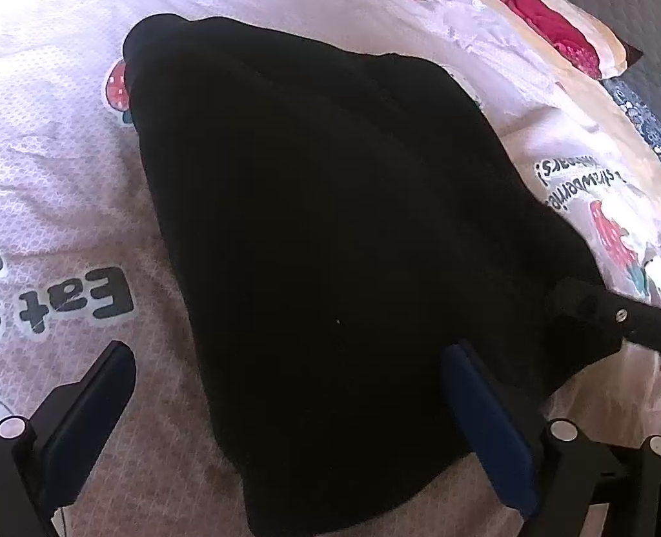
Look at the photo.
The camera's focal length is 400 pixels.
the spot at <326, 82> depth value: 18.3 centimeters.
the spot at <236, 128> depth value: 14.5 centimeters.
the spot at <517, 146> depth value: 32.9 centimeters.
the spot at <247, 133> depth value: 14.5 centimeters.
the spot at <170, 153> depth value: 14.5 centimeters.
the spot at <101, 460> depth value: 12.1 centimeters.
